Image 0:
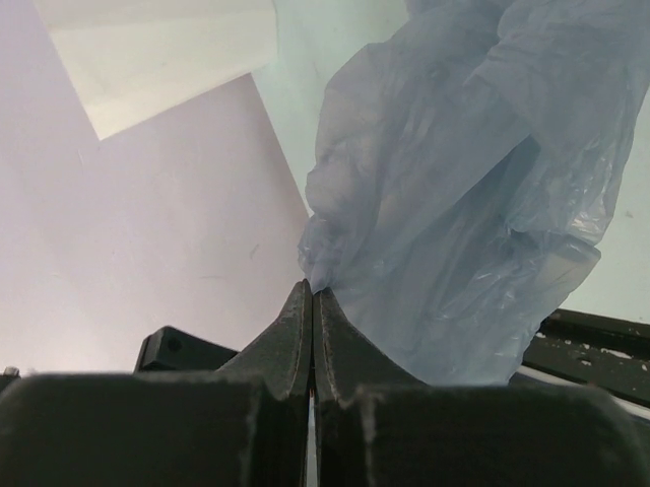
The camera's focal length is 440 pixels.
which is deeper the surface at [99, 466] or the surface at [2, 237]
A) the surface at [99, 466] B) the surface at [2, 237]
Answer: B) the surface at [2, 237]
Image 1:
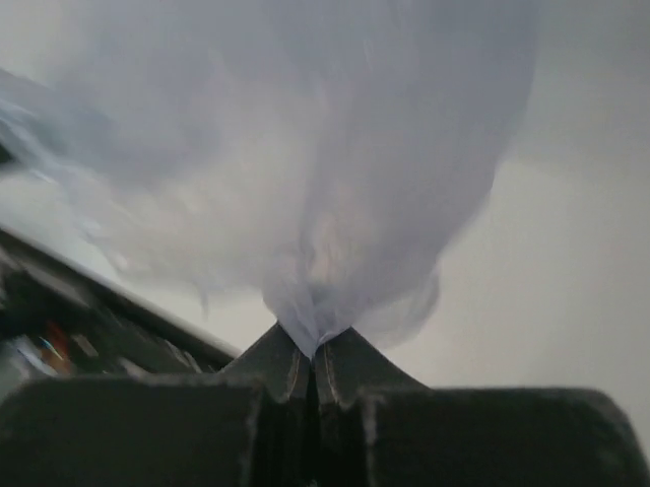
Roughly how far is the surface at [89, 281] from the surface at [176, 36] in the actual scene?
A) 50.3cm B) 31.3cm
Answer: B) 31.3cm
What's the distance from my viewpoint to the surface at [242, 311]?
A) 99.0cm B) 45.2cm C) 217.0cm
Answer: B) 45.2cm
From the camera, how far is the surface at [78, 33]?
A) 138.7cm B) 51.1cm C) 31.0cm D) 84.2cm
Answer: B) 51.1cm
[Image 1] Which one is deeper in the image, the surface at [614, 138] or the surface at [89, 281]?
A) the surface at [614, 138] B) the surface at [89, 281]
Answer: B) the surface at [89, 281]
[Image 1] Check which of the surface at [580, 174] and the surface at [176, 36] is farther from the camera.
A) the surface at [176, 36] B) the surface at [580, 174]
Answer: A) the surface at [176, 36]
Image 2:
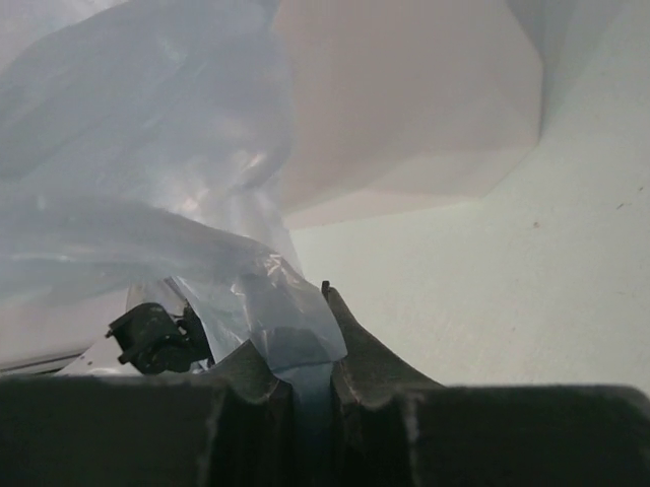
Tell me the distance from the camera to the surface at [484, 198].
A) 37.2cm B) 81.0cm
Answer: A) 37.2cm
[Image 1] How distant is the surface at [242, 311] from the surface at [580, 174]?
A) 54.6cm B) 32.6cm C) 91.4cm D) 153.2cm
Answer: B) 32.6cm
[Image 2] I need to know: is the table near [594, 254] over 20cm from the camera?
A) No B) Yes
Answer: B) Yes
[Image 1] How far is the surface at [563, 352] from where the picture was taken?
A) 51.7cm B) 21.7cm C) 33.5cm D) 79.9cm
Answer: C) 33.5cm
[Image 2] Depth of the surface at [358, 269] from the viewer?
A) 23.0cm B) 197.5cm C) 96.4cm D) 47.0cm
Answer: D) 47.0cm
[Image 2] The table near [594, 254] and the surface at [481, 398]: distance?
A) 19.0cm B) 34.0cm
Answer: B) 34.0cm
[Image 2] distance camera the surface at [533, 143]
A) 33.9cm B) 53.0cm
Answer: A) 33.9cm
